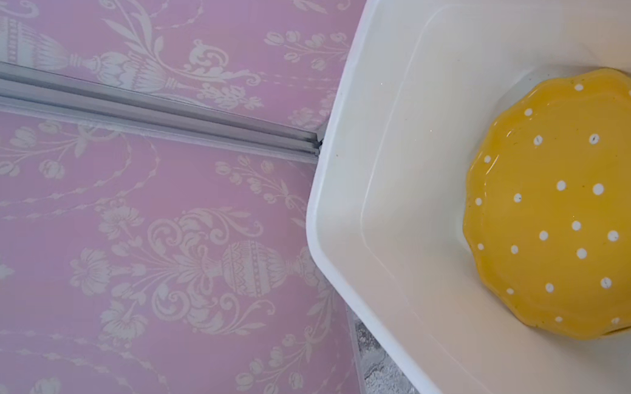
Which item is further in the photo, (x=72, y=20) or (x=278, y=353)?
(x=278, y=353)

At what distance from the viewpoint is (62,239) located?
1.726 ft

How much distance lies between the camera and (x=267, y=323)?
1.976ft

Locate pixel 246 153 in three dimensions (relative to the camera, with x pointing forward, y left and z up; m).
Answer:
(0.701, 0.104, 0.064)

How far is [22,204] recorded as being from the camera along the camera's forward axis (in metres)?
0.521

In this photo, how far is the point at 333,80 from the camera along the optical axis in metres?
0.629

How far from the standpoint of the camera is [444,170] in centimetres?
38.6

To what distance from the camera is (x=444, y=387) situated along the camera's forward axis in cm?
22.5

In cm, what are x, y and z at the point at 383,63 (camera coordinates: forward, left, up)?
(32.8, -5.7, 9.9)

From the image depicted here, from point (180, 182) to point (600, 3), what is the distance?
1.807 ft

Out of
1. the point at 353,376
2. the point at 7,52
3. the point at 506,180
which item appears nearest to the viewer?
the point at 506,180

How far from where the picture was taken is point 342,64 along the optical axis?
599 mm

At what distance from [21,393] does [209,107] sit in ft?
1.281

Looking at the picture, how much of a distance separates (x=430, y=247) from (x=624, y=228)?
166 millimetres

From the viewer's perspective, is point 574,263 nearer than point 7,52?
Yes

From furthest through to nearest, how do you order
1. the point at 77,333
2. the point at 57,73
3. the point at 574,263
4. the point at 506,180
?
the point at 57,73 → the point at 77,333 → the point at 506,180 → the point at 574,263

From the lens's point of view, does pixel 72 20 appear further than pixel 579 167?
Yes

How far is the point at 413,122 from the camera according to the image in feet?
1.173

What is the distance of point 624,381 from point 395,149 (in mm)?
254

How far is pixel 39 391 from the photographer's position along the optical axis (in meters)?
0.460

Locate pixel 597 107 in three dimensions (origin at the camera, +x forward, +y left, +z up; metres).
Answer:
(0.287, -0.218, 0.066)

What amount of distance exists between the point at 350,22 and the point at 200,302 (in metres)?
0.392

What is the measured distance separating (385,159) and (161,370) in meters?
0.364
